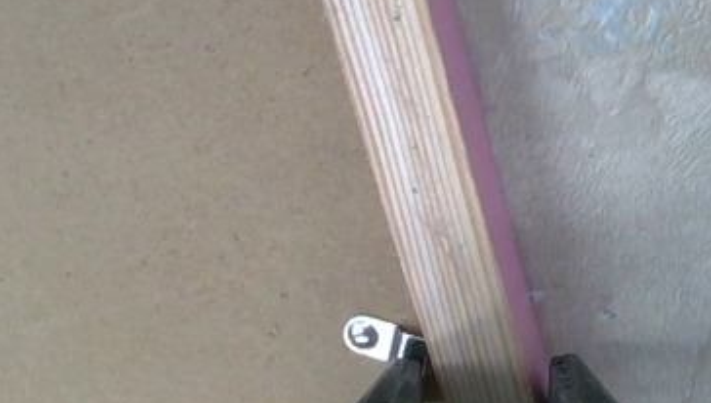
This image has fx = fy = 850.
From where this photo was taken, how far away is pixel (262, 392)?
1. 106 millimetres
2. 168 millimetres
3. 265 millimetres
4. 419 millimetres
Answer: 2.
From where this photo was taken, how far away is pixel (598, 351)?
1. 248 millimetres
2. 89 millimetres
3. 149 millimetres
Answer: 3.
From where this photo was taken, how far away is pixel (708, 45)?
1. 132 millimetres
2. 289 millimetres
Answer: 1.
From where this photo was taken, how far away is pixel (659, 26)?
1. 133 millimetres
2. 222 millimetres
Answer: 1.
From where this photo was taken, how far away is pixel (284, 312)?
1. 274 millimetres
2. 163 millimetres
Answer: 2.
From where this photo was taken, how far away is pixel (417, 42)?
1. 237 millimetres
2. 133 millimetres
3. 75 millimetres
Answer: 2.
